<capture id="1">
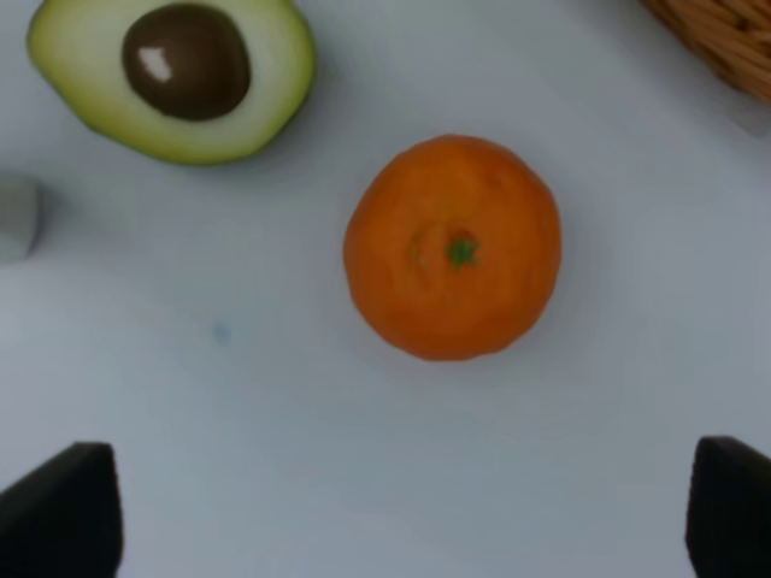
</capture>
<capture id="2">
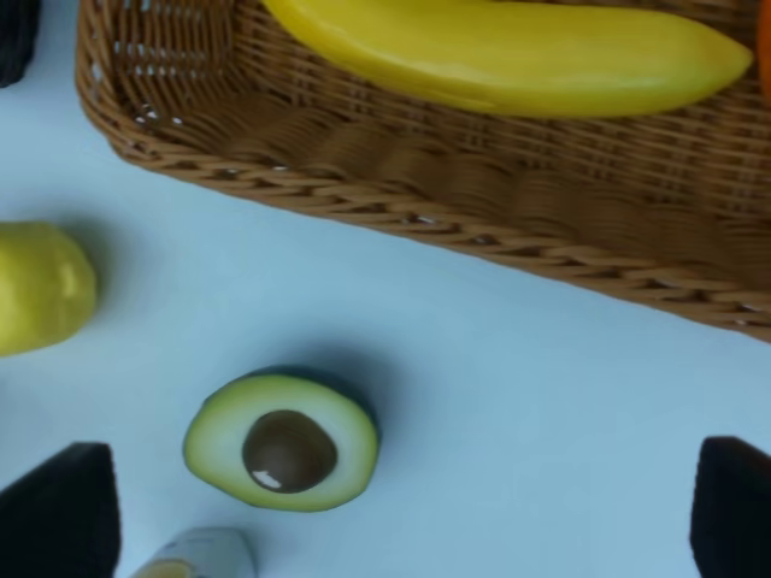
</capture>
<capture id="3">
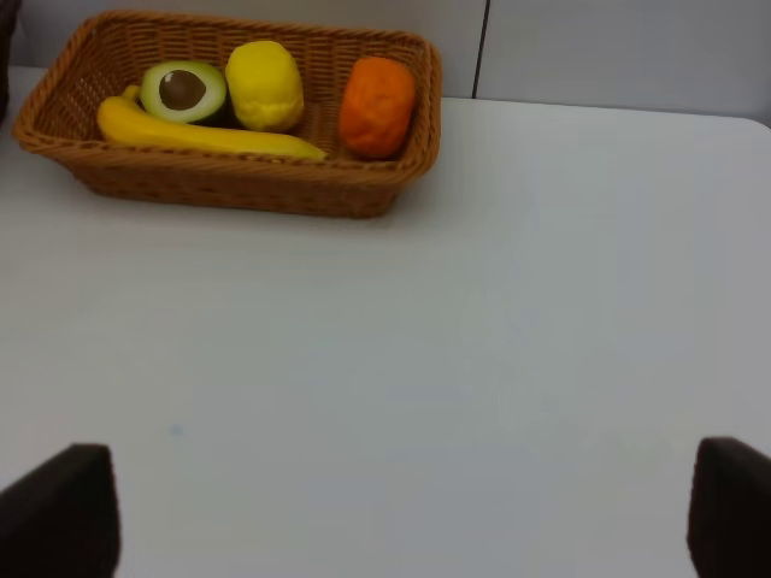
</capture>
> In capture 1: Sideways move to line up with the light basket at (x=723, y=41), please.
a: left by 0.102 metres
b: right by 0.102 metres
b
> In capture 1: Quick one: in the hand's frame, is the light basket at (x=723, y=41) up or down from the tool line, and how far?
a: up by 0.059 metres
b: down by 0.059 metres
a
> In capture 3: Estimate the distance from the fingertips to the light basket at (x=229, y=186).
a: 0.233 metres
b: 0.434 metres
b
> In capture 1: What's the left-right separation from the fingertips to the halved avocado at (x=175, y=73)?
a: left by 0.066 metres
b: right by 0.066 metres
a
